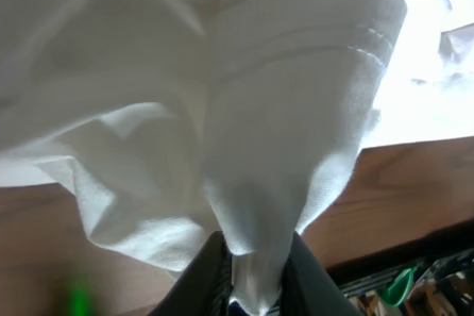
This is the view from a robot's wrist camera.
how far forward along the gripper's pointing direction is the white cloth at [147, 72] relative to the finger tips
Approximately 7.1 cm.
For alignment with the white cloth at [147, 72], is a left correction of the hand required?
Yes.
